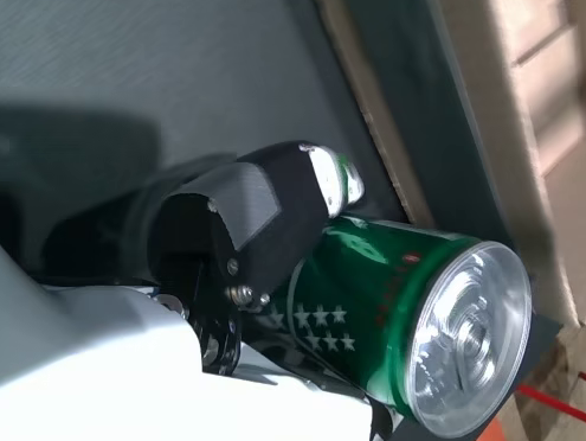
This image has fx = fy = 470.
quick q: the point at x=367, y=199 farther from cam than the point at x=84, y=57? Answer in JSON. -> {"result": true}
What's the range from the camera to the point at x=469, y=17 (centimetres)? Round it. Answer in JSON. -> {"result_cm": 16}
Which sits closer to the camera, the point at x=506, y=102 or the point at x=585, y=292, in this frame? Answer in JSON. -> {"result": "point at x=506, y=102"}
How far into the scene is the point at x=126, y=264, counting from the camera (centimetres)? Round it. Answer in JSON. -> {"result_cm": 20}
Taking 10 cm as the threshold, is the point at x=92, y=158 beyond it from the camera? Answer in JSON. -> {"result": true}
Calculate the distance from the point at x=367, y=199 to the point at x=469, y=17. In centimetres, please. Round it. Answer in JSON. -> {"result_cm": 12}
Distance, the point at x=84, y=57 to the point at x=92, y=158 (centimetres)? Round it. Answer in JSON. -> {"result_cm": 4}
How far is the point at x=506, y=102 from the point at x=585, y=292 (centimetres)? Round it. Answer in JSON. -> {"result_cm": 12}
